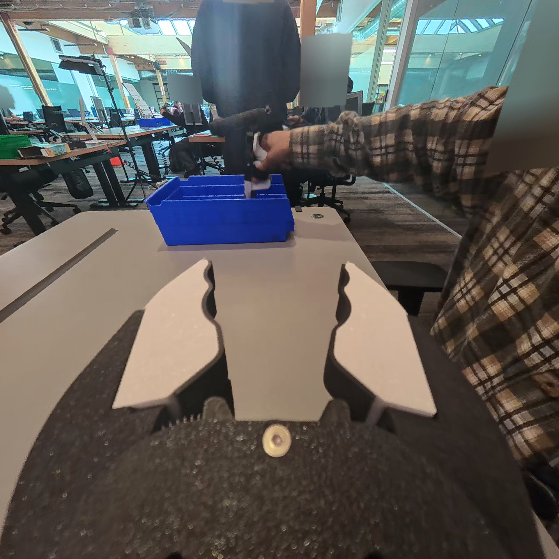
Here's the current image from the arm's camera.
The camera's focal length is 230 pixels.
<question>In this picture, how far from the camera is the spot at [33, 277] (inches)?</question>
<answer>16.7 inches</answer>
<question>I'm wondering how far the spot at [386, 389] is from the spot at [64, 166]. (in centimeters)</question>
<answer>272.1 centimeters</answer>
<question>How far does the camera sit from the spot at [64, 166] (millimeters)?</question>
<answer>1900 millimeters</answer>
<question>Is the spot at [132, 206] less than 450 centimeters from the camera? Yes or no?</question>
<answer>Yes</answer>
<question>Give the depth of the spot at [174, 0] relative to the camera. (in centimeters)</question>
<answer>461.5 centimeters</answer>
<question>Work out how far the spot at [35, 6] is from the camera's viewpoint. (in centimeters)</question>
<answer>436.9 centimeters</answer>
